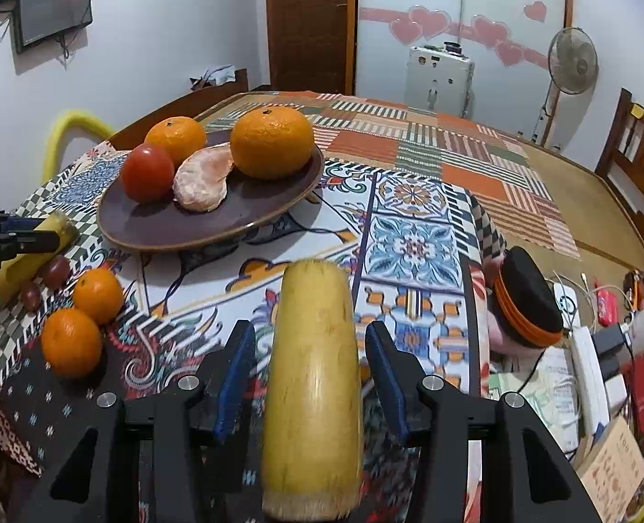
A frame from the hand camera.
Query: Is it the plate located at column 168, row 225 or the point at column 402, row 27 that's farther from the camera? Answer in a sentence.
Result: The point at column 402, row 27, it's more distant.
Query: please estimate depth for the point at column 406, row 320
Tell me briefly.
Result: 14.7 cm from the camera.
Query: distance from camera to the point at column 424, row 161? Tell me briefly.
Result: Somewhere near 68.8 cm.
